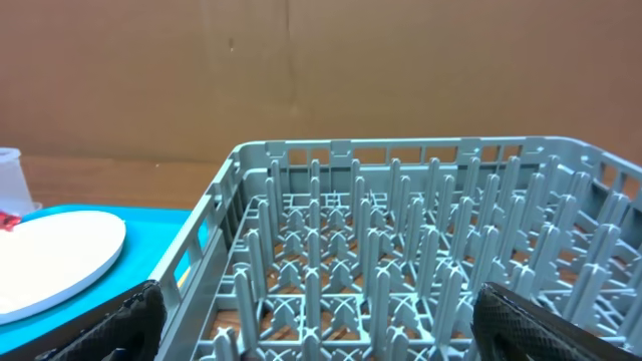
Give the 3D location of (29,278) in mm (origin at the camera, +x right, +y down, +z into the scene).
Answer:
(-323, 111, 361)

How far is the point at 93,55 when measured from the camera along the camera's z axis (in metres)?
0.62

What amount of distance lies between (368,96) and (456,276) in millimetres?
388

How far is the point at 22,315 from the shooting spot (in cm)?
30.7

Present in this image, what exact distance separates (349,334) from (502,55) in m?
0.47

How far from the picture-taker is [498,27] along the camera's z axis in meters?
0.48

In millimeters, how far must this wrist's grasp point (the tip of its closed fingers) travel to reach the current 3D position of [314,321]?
211

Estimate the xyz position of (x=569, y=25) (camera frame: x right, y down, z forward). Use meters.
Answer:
(0.366, -0.224, 0.470)

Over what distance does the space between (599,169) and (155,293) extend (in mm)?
512

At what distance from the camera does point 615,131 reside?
516 mm

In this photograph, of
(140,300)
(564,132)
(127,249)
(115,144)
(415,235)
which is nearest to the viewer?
(140,300)

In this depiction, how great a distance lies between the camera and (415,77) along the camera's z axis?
1.751 feet

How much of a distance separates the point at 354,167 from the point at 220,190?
19.3 cm

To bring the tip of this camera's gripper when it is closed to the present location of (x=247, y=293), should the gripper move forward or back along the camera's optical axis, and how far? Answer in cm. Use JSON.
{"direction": "forward", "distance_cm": 14.9}

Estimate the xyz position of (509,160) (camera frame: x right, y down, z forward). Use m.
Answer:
(0.275, -0.026, 0.467)

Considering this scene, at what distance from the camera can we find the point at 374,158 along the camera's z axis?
49.6cm

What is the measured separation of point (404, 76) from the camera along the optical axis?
21.09 inches

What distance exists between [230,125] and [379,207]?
33.6 cm

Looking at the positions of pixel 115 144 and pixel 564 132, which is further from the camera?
pixel 115 144

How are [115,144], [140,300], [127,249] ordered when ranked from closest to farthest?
[140,300], [127,249], [115,144]

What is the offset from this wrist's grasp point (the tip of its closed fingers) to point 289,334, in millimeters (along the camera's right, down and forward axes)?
(-25, 103, 194)

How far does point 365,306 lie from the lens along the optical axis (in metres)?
0.31

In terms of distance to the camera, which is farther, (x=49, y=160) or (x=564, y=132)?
(x=49, y=160)

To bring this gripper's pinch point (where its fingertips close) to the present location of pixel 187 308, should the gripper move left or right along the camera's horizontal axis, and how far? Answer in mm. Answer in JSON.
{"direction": "left", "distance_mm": 104}

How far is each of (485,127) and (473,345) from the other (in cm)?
39.8

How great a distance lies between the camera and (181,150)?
677 millimetres

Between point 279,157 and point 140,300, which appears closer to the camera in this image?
point 140,300
